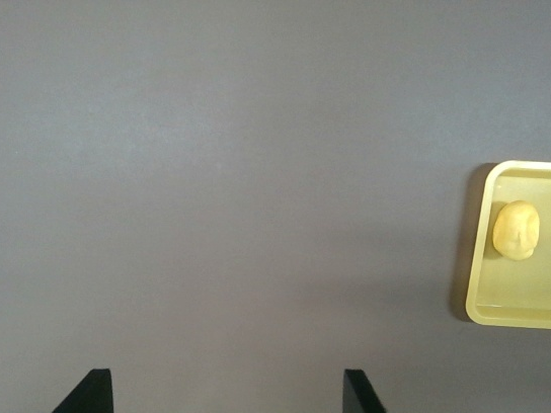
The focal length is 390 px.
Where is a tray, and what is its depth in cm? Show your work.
Position in the image: (528, 293)
Opposite edges: (519, 326), (526, 161)
Apparent size = √((526 - 519)² + (326 - 161)²) = 165 px
Real size ≈ 25.7 cm
Depth = focal length · real size / apparent size = 390 · 25.7 / 165 = 60.7 cm
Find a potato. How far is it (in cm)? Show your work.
Position in the image: (517, 225)
Opposite edges: (513, 259), (518, 201)
Apparent size = √((518 - 513)² + (259 - 201)²) = 58 px
Real size ≈ 8.8 cm
Depth = focal length · real size / apparent size = 390 · 8.8 / 58 = 59.2 cm
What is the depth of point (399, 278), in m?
0.634
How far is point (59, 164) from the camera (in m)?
0.630
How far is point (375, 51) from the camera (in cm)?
57.8
